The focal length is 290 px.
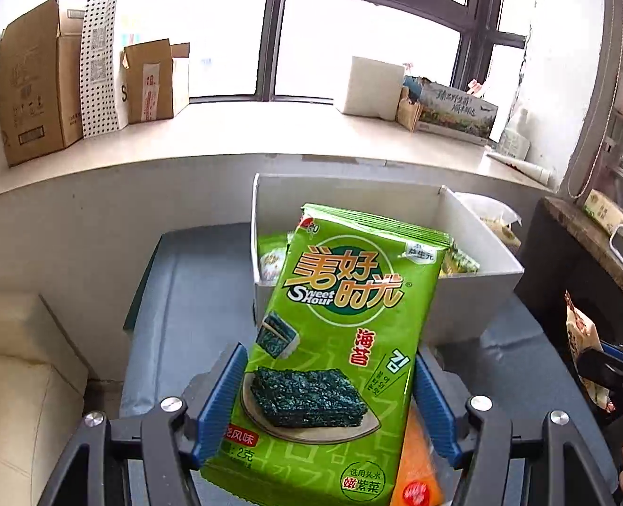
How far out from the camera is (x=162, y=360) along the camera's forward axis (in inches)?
10.54

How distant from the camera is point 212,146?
16.77 inches

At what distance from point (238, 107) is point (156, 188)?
1.452 feet

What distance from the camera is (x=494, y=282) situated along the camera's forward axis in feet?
0.849

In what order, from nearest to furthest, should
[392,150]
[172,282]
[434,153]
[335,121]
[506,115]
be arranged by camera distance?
[172,282] < [392,150] < [434,153] < [335,121] < [506,115]

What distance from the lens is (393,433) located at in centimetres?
8.4

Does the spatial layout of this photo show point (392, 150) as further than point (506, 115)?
No

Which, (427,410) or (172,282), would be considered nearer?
(427,410)

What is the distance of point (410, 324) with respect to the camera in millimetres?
105

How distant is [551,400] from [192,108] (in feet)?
3.297

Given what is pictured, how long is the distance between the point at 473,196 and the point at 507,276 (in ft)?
0.608

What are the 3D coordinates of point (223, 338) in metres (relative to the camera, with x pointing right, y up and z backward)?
(-0.099, -0.094, -0.302)

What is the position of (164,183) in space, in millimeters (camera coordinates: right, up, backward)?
(-230, 110, -402)

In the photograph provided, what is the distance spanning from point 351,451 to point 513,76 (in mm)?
1097

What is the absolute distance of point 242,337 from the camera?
307mm

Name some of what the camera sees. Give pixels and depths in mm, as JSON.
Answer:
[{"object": "green seaweed packet", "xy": [337, 349], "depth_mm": 104}, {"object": "blue table cover", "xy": [181, 321], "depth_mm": 313}]

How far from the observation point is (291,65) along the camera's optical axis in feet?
2.658

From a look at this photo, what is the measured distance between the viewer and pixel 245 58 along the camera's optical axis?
76.3 cm
